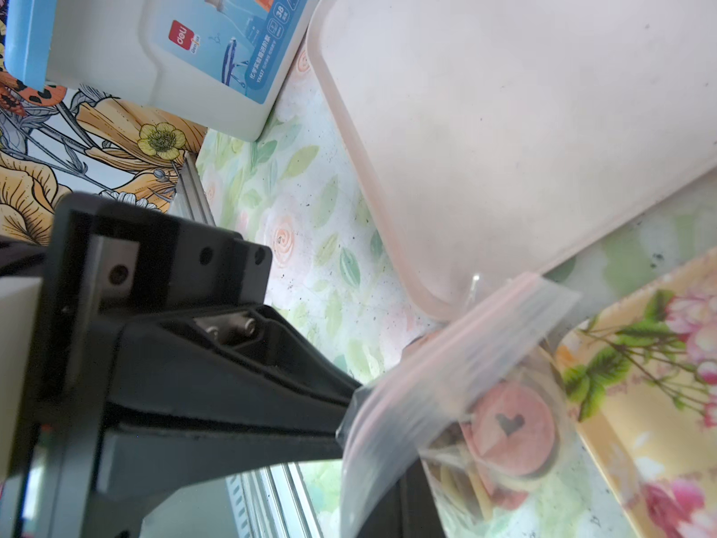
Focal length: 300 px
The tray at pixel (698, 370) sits 12.1 centimeters from the gripper's fingertips.
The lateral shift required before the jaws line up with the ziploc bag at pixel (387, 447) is 0.4 centimeters to the left.
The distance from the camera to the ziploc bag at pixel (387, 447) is 7.9 centimeters.
